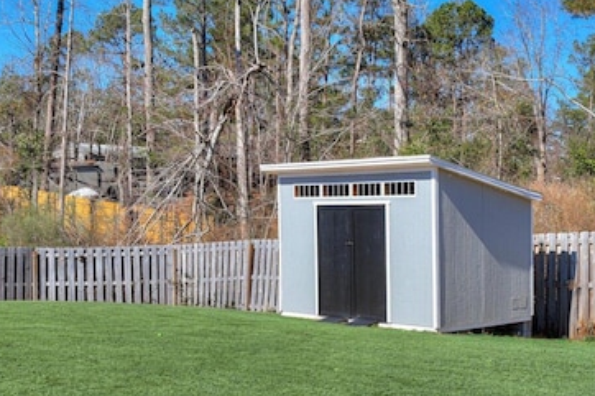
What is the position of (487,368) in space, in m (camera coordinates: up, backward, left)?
(-1.55, -7.05, -1.72)

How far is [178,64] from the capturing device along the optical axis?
33.0 meters

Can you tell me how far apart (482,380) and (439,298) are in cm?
436

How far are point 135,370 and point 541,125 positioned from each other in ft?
77.9

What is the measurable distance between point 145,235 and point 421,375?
1277 cm

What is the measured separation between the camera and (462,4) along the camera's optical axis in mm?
30976

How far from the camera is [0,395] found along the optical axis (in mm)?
5178

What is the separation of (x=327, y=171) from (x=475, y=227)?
7.76 ft

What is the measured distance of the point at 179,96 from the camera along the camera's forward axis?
75.5 ft

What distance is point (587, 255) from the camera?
1317 cm

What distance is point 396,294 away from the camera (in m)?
11.2

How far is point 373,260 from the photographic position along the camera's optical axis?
1148cm

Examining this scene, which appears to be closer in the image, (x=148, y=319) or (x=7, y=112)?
(x=148, y=319)

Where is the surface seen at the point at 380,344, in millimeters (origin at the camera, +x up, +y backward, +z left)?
(-1589, -8530, -901)

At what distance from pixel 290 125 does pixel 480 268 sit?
9.63m

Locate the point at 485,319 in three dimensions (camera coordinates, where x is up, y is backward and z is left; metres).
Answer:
(-1.85, -11.88, -2.87)

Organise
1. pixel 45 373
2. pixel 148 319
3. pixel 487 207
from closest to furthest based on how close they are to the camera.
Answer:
pixel 45 373, pixel 148 319, pixel 487 207

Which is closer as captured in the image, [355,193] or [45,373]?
[45,373]

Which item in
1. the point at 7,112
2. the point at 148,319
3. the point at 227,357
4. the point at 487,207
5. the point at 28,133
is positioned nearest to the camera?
the point at 227,357

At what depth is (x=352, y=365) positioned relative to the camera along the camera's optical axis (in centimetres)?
689

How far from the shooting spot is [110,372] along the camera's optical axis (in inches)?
238

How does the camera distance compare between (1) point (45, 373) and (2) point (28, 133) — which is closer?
(1) point (45, 373)

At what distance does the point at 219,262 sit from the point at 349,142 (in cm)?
764
